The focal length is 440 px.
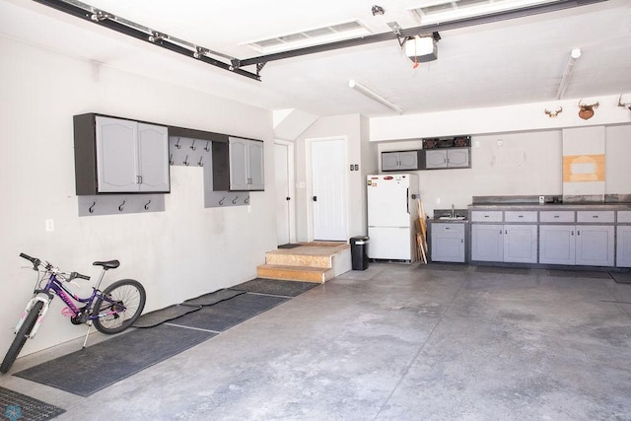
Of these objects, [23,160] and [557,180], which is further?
[557,180]

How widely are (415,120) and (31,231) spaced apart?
254 inches

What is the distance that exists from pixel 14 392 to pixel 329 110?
591 centimetres

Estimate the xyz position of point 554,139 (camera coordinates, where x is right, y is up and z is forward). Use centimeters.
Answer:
(422, 125, 768)

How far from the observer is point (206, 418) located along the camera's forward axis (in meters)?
2.77

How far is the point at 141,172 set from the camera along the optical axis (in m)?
4.55

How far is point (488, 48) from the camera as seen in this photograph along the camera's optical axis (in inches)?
173

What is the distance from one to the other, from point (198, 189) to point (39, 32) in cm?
260

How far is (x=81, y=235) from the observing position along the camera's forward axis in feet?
14.2

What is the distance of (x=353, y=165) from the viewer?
8102 millimetres

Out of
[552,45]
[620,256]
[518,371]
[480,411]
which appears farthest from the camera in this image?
[620,256]

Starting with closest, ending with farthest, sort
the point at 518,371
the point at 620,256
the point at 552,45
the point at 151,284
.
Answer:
the point at 518,371 < the point at 552,45 < the point at 151,284 < the point at 620,256

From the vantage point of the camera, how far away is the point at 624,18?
3.65 metres

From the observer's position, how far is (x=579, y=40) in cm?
420

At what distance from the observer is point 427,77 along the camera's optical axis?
17.9ft

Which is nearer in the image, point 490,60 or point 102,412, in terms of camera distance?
point 102,412

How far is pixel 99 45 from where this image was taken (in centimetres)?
401

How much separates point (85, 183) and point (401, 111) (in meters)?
5.39

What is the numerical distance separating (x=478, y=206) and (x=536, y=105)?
194 centimetres

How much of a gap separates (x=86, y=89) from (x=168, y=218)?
1699mm

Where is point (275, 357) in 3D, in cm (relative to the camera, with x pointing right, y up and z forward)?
(-34, -127, 375)

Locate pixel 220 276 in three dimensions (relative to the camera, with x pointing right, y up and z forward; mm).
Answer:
(-1356, -942, 6207)

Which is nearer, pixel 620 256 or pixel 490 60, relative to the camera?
pixel 490 60
